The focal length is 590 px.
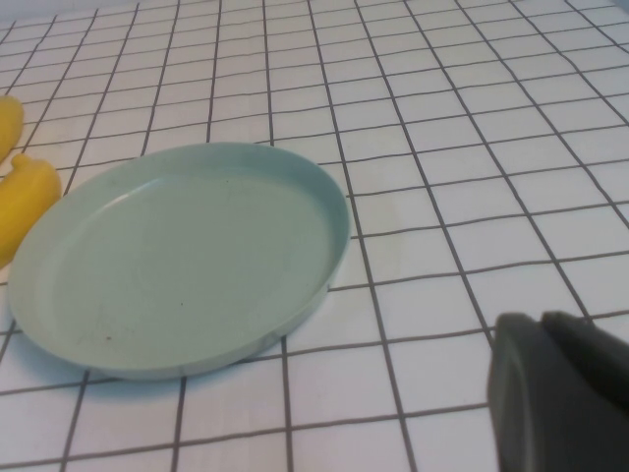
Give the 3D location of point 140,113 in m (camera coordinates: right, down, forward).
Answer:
(-0.145, -0.113, 0.503)

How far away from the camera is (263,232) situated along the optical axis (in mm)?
357

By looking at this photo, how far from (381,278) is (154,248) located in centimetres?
13.8

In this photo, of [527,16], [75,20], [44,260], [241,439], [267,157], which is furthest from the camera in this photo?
[75,20]

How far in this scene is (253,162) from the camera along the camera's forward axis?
1.328 feet

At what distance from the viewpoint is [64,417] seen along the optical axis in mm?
276

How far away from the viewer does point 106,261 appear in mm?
354

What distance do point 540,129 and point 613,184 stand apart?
0.243 feet

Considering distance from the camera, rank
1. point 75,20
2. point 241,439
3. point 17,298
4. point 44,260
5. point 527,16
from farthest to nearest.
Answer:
point 75,20 → point 527,16 → point 44,260 → point 17,298 → point 241,439

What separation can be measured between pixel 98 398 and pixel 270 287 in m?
0.100

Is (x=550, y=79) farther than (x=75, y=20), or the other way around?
(x=75, y=20)

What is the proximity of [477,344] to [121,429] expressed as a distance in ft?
0.544

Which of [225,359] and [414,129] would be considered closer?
[225,359]

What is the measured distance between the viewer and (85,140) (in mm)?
478

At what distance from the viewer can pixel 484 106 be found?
1.465ft

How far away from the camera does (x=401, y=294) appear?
30.9 centimetres

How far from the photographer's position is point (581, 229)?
0.331 m

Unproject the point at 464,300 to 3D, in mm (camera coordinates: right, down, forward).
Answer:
(76, 26, 301)

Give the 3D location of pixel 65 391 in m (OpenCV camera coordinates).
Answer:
(-0.118, 0.068, 0.287)

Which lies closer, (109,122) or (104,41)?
(109,122)

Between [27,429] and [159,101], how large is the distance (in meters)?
0.319

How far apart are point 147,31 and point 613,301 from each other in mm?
549

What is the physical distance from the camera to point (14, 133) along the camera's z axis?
48.4 centimetres
